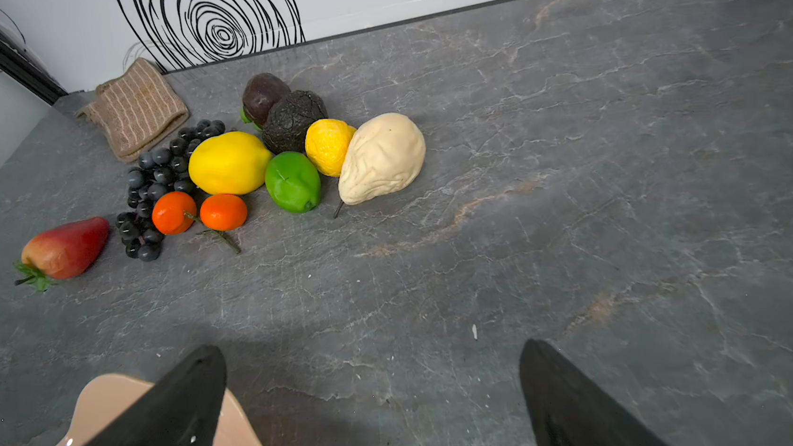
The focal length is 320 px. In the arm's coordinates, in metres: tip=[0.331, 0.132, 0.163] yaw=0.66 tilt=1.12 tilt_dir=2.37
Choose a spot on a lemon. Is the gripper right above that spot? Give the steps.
Lemon: at (229, 160)
Where the gripper would land: (431, 394)
Gap right in the picture ≈ -0.173 m
Gap up in the picture ≈ 0.188 m
Picture right, in the arm's axes = (cos(yaw), sin(yaw)) = (cos(0.66), sin(0.66)) = (0.790, 0.613)
Picture up, in the arm's axes = (-sin(yaw), cos(yaw)) = (-0.613, 0.790)
Move = gap right * picture right + gap up * picture up = -0.173 * (0.790, 0.613) + 0.188 * (-0.613, 0.790) = (-0.252, 0.042) m
New position = tip + move = (0.331, 0.132) + (-0.252, 0.042) = (0.079, 0.174) m
Length of the move = sqrt((-0.252)^2 + 0.042^2) = 0.255 m
Lined up (within 0.02 m)? 0.255 >= 0.02, so no
